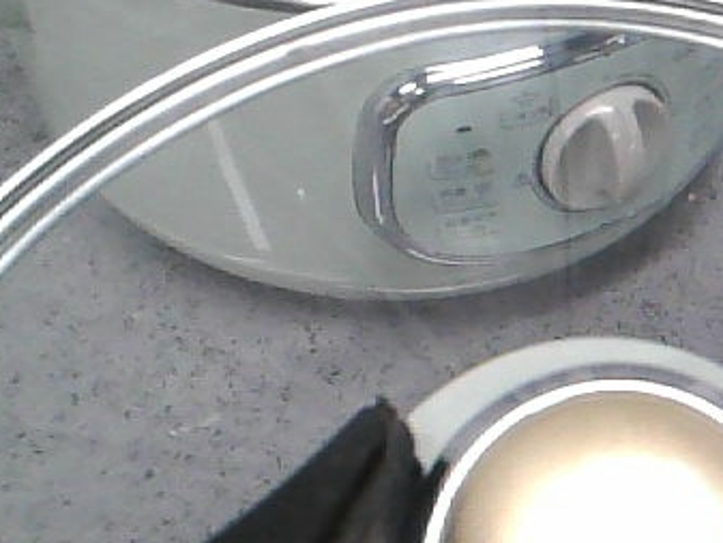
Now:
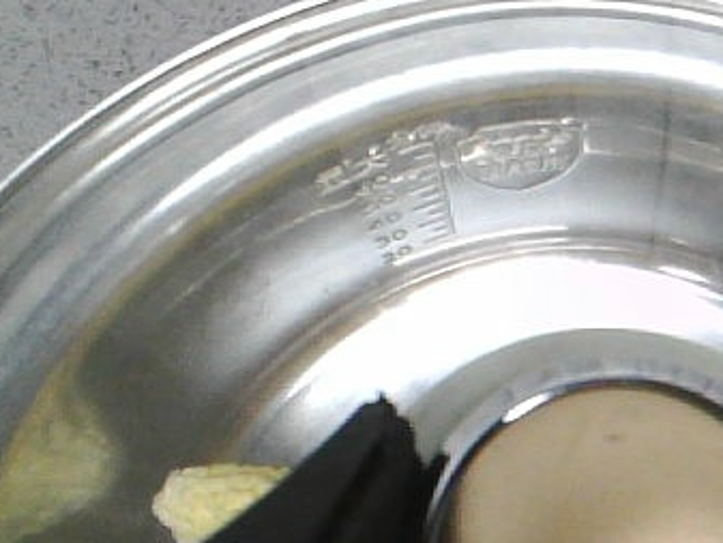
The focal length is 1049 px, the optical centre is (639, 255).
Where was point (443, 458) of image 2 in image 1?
on the gripper
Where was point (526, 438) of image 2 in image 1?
moved
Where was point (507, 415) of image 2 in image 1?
moved
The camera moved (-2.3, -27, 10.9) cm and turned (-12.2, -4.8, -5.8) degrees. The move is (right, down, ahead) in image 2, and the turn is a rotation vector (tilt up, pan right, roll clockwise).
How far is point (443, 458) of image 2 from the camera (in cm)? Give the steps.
In image 1: it moves with the camera, so can't triangulate
Depth by eye ~ 11.5 cm
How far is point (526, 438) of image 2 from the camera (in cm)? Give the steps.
In image 1: it moved, so can't triangulate
Depth by eye ~ 11.1 cm
